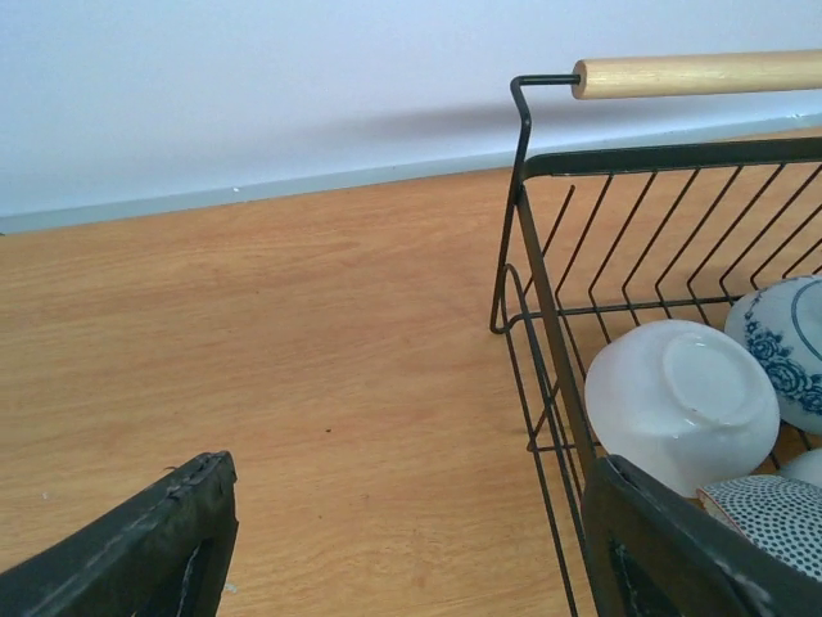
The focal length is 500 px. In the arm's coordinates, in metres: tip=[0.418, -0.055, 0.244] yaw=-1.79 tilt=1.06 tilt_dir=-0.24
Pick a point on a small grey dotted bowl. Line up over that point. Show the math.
Small grey dotted bowl: at (775, 510)
Where the gripper would land: (395, 597)
Gap right in the image ≈ 0.160 m
Gap up in the image ≈ 0.025 m
Image right, in the arm's axes = (cos(yaw), sin(yaw)) = (cos(-1.79), sin(-1.79)) = (-0.217, -0.976)
Image up, in the arm's axes = (-sin(yaw), cos(yaw)) = (0.976, -0.217)
Move = gap right * image right + gap up * image up = 0.160 * (-0.217, -0.976) + 0.025 * (0.976, -0.217) = (-0.010, -0.162) m
New position = tip + move = (0.418, -0.055) + (-0.010, -0.162) = (0.408, -0.217) m
Distance to move = sqrt((-0.010)^2 + (-0.162)^2) = 0.162 m
Already lined up (within 0.02 m)? 0.162 >= 0.02, so no
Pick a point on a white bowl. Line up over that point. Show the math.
White bowl: at (681, 401)
Where the gripper would land: (395, 597)
Gap right in the image ≈ 0.156 m
Gap up in the image ≈ 0.091 m
Image right, in the arm's axes = (cos(yaw), sin(yaw)) = (cos(-1.79), sin(-1.79)) = (-0.217, -0.976)
Image up, in the arm's axes = (-sin(yaw), cos(yaw)) = (0.976, -0.217)
Move = gap right * image right + gap up * image up = 0.156 * (-0.217, -0.976) + 0.091 * (0.976, -0.217) = (0.055, -0.172) m
New position = tip + move = (0.418, -0.055) + (0.055, -0.172) = (0.473, -0.227) m
Distance to move = sqrt(0.055^2 + (-0.172)^2) = 0.181 m
Already lined up (within 0.02 m)? 0.181 >= 0.02, so no
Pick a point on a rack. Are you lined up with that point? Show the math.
Rack: at (681, 253)
Where the gripper would land: (395, 597)
Gap right in the image ≈ 0.216 m
Gap up in the image ≈ 0.231 m
Image right, in the arm's axes = (cos(yaw), sin(yaw)) = (cos(-1.79), sin(-1.79)) = (-0.217, -0.976)
Image up, in the arm's axes = (-sin(yaw), cos(yaw)) = (0.976, -0.217)
Move = gap right * image right + gap up * image up = 0.216 * (-0.217, -0.976) + 0.231 * (0.976, -0.217) = (0.179, -0.261) m
New position = tip + move = (0.418, -0.055) + (0.179, -0.261) = (0.597, -0.316) m
Distance to move = sqrt(0.179^2 + (-0.261)^2) = 0.316 m
Lined up (within 0.02 m)? 0.316 >= 0.02, so no
